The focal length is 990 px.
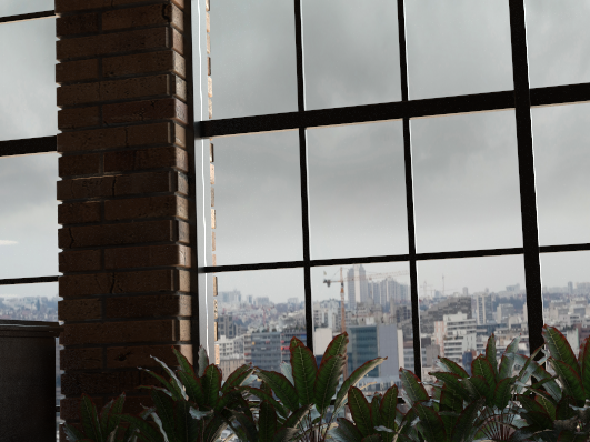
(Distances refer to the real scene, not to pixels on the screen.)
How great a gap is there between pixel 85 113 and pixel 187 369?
1.12 metres

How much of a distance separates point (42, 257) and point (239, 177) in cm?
86

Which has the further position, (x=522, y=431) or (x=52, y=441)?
(x=52, y=441)

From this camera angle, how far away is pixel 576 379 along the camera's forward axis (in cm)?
277

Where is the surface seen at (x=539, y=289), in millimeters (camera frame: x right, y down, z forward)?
(824, 231, 3309)

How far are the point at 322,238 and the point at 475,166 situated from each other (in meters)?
0.61

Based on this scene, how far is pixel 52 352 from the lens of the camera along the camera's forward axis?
3.53 m

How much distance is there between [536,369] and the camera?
3006mm

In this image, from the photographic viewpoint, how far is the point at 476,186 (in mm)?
3492

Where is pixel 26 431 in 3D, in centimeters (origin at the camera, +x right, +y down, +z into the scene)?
(-91, 71, 332)

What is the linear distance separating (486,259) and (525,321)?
25 centimetres

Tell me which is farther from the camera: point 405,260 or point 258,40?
point 258,40

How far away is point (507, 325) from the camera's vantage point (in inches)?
134

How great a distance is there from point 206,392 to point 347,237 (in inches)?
31.8

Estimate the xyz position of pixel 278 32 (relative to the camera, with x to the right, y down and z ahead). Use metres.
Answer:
(-0.06, -0.71, 3.76)

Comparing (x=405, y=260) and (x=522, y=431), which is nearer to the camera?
(x=522, y=431)

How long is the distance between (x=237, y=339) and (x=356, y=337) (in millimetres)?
450

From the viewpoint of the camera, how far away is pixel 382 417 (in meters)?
3.00

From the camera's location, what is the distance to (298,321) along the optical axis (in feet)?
11.8

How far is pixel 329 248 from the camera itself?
360 cm

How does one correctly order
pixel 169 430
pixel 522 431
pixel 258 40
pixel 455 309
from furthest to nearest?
pixel 258 40 → pixel 455 309 → pixel 169 430 → pixel 522 431

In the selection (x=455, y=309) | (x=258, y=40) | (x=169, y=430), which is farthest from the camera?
(x=258, y=40)

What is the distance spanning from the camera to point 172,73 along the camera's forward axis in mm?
3658
